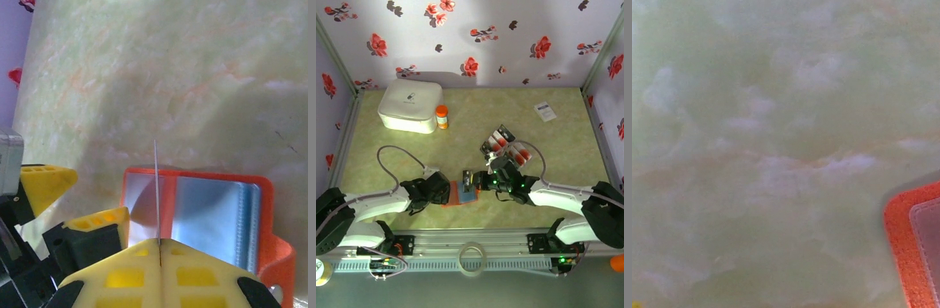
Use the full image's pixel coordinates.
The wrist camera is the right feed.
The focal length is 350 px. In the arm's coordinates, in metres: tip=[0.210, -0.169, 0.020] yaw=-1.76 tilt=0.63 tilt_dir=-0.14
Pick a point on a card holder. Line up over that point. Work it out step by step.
Card holder: pixel (913, 263)
Where the gripper would land: (818, 294)
Offset right in the picture ≈ 0.028 m
Offset up in the picture ≈ 0.009 m
Picture right, in the arm's axes = (cos(yaw), sin(yaw)) = (cos(-1.76), sin(-1.76)) = (-0.188, -0.982)
Picture up, in the arm's axes = (-sin(yaw), cos(yaw)) = (0.982, -0.188)
Move = offset right × picture right + offset up × picture up = 0.028 × (-0.188, -0.982) + 0.009 × (0.982, -0.188) = (0.004, -0.029) m
New position = tip + move = (0.210, -0.169) + (0.004, -0.029) = (0.214, -0.198) m
Length of the move = √(0.004² + (-0.029)²) = 0.029 m
Lined up before the move (within 0.02 m)? 0.029 ≥ 0.02, so no
